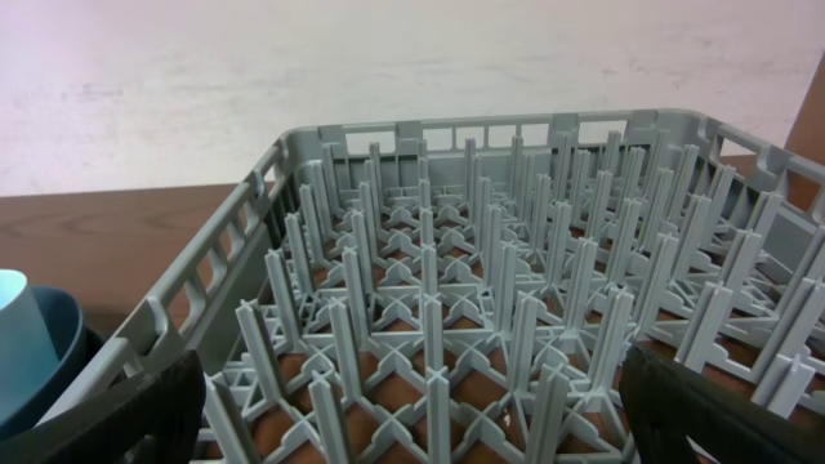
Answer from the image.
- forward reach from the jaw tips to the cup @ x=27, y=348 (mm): 146
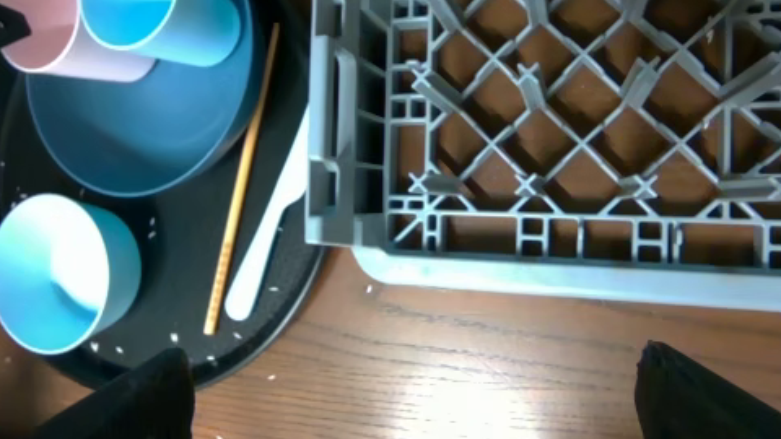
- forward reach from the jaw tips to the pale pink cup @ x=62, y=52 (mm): 275
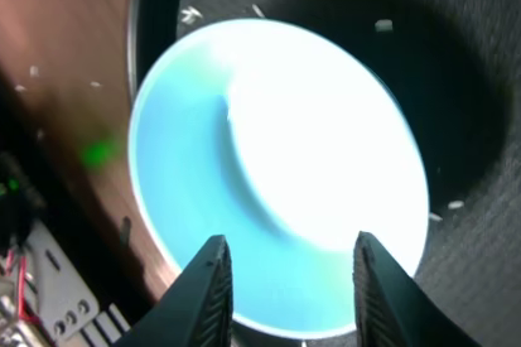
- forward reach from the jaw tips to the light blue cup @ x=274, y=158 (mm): 98
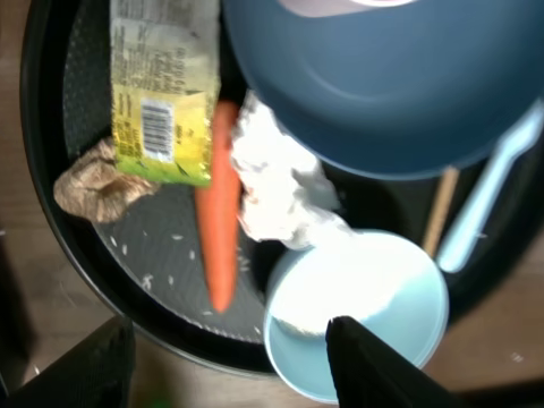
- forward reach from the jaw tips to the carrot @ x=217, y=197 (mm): 124
